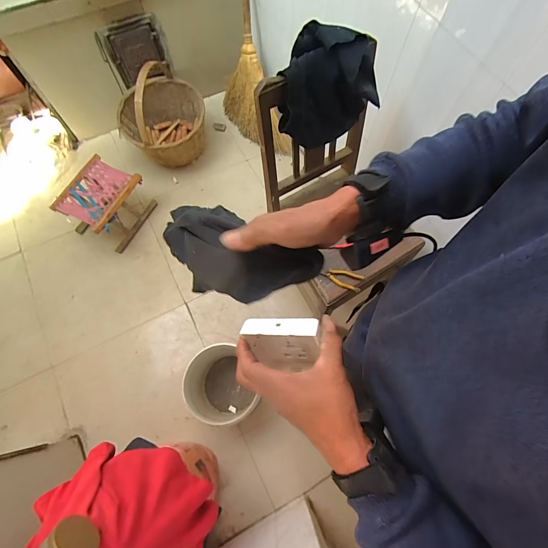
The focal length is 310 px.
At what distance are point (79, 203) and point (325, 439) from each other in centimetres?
152.8

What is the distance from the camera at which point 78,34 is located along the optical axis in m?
1.386

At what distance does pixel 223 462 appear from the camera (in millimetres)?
1244

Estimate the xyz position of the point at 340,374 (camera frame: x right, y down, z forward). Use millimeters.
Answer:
(65, 99, 310)

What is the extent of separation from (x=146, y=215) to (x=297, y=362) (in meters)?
1.440

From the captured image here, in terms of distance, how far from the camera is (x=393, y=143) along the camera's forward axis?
107.4 centimetres

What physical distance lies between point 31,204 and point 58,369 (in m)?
0.943

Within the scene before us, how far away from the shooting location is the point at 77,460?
116.1cm

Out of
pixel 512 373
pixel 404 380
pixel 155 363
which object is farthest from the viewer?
pixel 155 363

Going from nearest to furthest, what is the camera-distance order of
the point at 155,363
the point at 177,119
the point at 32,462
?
1. the point at 32,462
2. the point at 155,363
3. the point at 177,119

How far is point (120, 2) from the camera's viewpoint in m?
1.362

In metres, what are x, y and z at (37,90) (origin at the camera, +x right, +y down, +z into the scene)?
(-1.155, -0.900, 1.537)

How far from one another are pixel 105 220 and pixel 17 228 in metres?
0.639

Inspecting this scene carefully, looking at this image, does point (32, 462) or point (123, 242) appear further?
point (123, 242)

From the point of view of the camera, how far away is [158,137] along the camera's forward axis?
5.873 ft

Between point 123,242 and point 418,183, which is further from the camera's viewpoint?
point 123,242

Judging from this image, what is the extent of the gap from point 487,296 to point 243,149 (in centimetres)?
177.2

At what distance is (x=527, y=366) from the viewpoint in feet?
0.643

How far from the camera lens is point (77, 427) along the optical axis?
4.243 feet

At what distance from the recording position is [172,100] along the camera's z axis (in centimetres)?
170.5

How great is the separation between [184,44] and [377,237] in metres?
1.824

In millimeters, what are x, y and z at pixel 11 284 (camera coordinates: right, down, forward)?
(-1230, 49, 1472)

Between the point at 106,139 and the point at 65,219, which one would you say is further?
the point at 106,139
